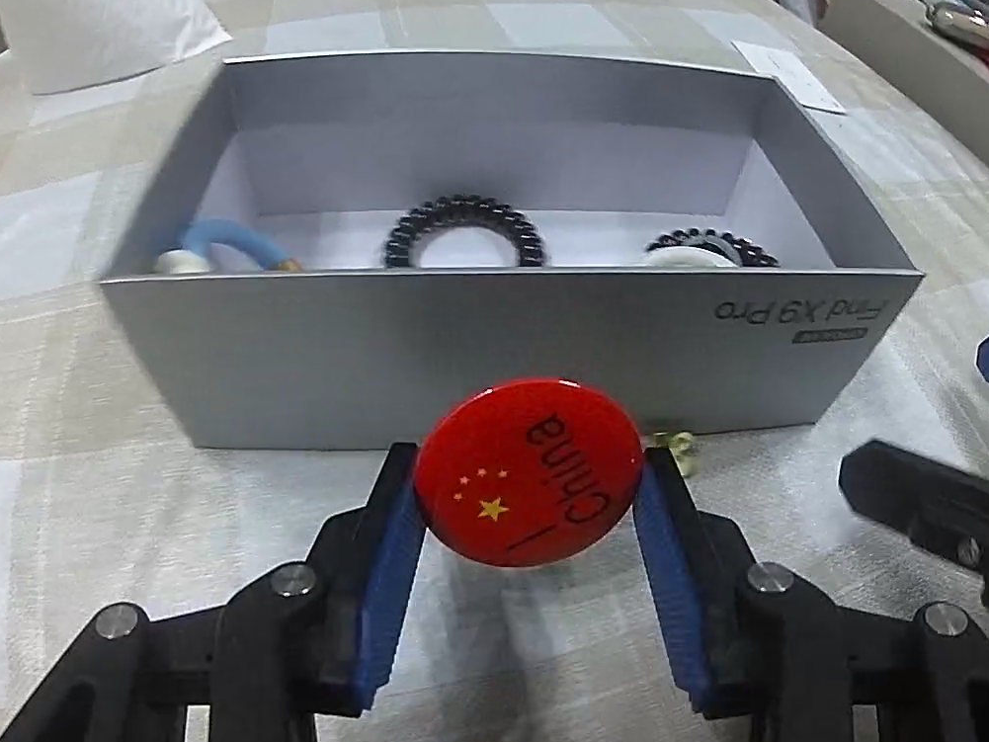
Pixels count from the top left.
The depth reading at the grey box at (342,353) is 0.119m.
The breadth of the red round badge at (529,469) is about 0.041m.
